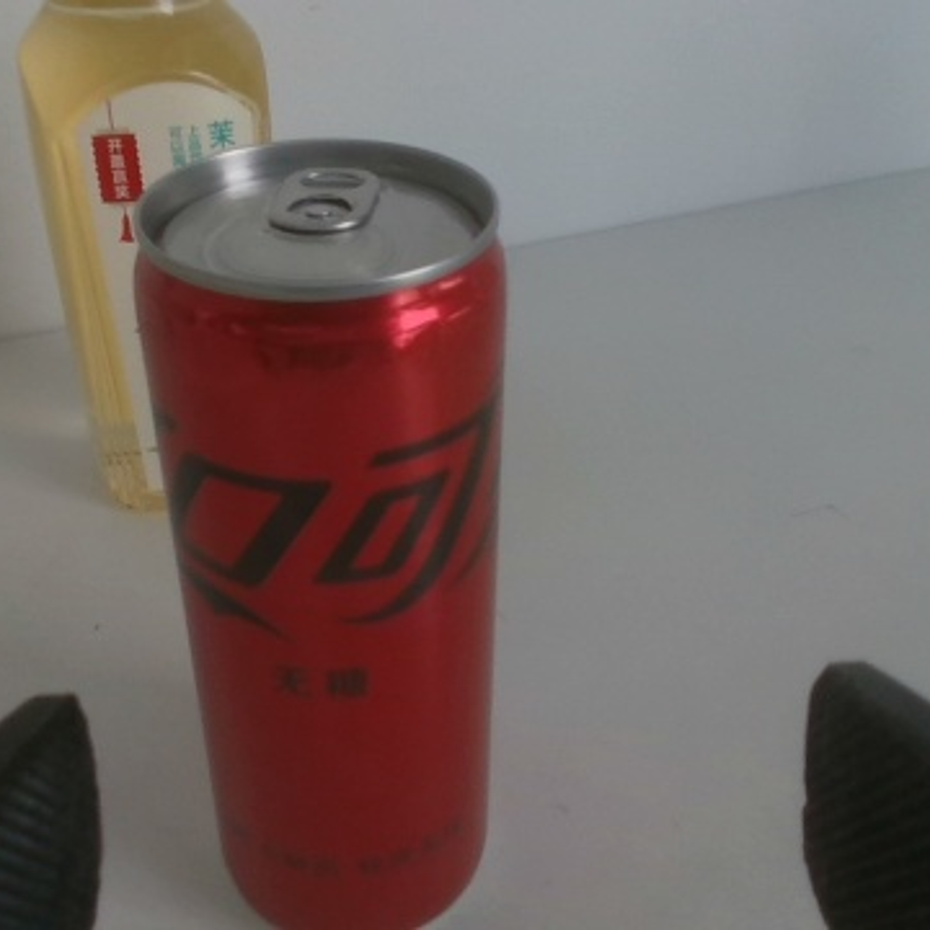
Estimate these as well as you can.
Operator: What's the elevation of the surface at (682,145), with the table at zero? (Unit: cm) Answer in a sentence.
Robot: Its height is 4.2 cm.
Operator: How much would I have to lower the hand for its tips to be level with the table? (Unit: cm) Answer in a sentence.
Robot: I'd estimate 11.9 cm.
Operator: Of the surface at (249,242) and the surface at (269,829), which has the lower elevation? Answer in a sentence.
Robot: It's the surface at (269,829).
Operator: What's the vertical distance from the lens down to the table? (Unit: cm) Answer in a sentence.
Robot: It's 21.0 cm up.
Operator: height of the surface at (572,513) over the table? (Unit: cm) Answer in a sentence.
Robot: It's 0.0 cm up.
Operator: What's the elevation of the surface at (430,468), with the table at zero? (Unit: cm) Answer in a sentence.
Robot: Its height is 11.4 cm.
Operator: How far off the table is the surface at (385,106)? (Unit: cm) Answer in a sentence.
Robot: It's 7.5 cm up.
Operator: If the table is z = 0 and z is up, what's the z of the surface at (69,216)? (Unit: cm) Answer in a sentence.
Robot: Its height is 10.2 cm.
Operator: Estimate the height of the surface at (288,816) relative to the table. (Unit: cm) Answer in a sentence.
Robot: Its height is 4.1 cm.
